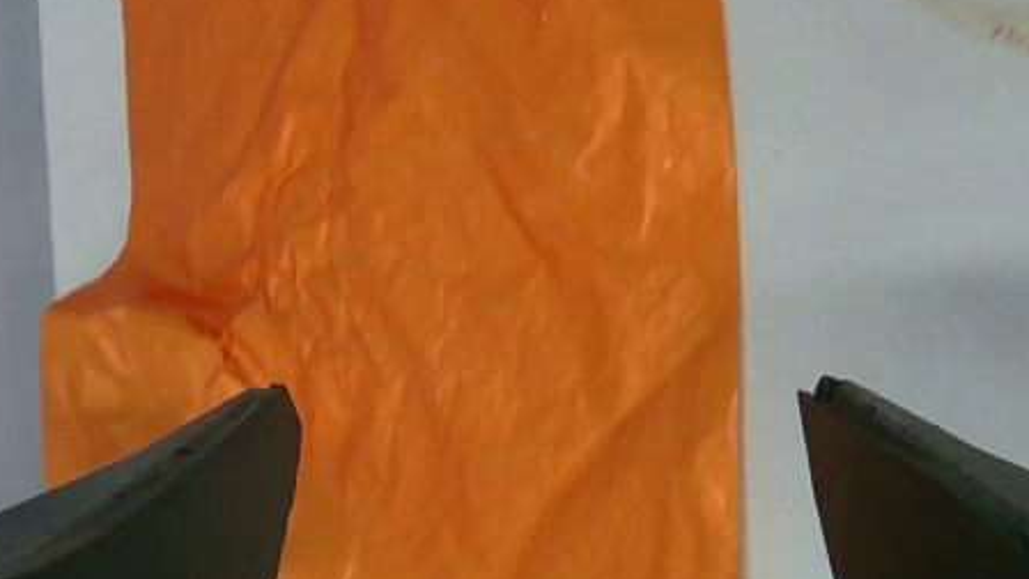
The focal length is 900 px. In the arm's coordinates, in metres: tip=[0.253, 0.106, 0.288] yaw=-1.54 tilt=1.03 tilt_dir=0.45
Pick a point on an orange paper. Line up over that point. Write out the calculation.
Orange paper: pixel (428, 70)
Where the gripper would land: (924, 339)
Error right in the picture ≈ -0.269 m
Error up in the picture ≈ 0.151 m
Picture right, in the arm's axes = (cos(yaw), sin(yaw)) = (cos(-1.54), sin(-1.54)) = (0.031, -1.000)
Picture up, in the arm's axes = (-sin(yaw), cos(yaw)) = (1.000, 0.031)
Move = error right × picture right + error up × picture up = -0.269 × (0.031, -1.000) + 0.151 × (1.000, 0.031) = (0.143, 0.274) m
Target = tip + move = (0.253, 0.106) + (0.143, 0.274) = (0.396, 0.380) m
Length of the move = √(0.143² + 0.274²) = 0.309 m
Already lined up (within 0.02 m)? 0.309 ≥ 0.02, so no
